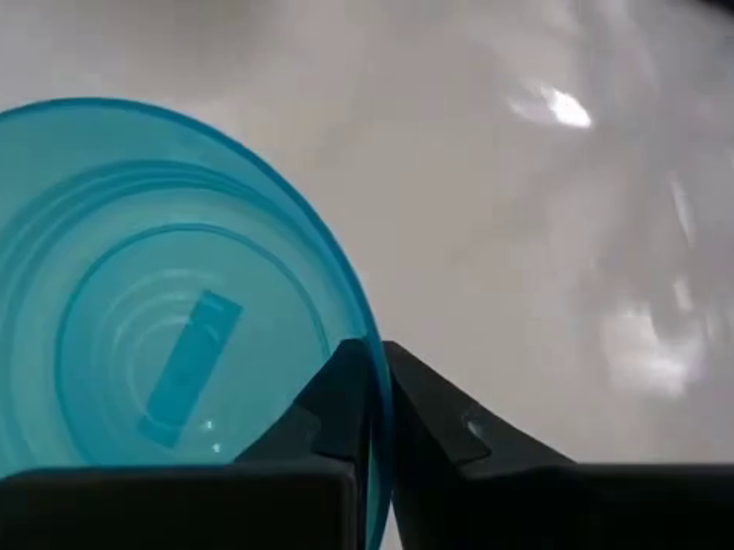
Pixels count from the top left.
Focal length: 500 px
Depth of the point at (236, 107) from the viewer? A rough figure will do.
About 28 cm

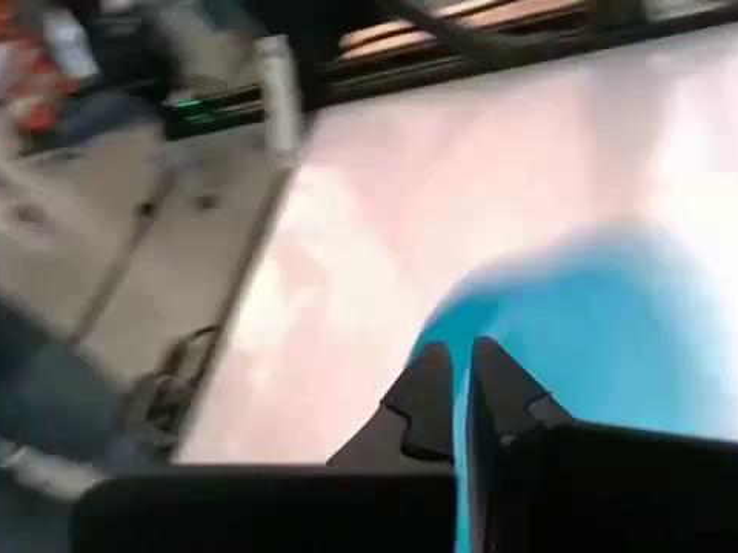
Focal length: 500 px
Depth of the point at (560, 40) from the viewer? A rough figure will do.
About 52 cm

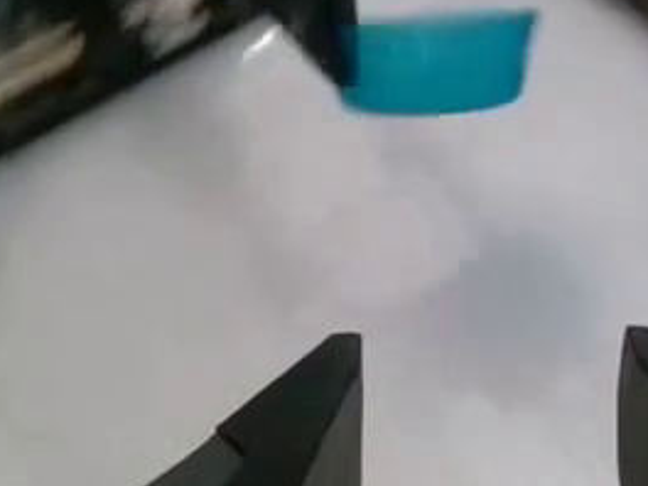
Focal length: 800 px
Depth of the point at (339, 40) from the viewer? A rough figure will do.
About 40 cm

